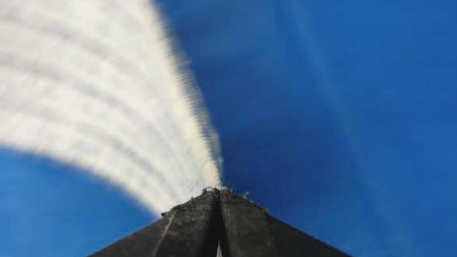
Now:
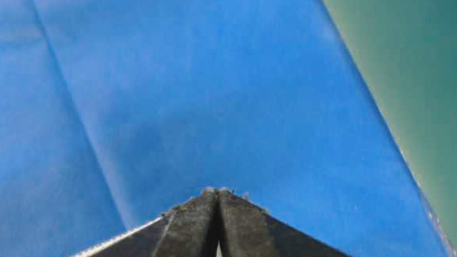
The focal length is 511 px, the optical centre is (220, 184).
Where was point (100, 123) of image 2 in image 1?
[306, 31]
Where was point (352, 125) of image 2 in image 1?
out of view
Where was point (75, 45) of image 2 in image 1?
out of view
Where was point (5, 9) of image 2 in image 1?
out of view
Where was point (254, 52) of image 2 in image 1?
out of view
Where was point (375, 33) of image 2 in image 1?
out of view
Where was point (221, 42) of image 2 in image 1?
out of view
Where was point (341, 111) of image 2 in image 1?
out of view
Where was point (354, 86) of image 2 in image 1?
out of view
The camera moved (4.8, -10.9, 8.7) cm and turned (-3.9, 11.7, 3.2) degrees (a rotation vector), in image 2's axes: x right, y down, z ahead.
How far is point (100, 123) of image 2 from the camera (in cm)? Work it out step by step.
Same point in image 1: (306, 31)
Lens distortion: small
Corrected for the turn = (306, 31) rotated by (3.9, -11.7, -3.2) degrees = (192, -8)
Parallax in y = -8 - 123 = -131 px
Pixels from centre = -8 - 184 = -192 px
Depth = (focal length × move down - pixels from centre × move ahead) / parallax = (511 × (-10.9) - (-192) × 8.7) / (-131) = (-5569.9 - (-1670.4)) / (-131) = -3899.5 / (-131) = 29.8 cm
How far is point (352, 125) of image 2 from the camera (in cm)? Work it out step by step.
Same point in image 1: out of view, so can't triangulate
Depth by eye ≈ 31.0 cm
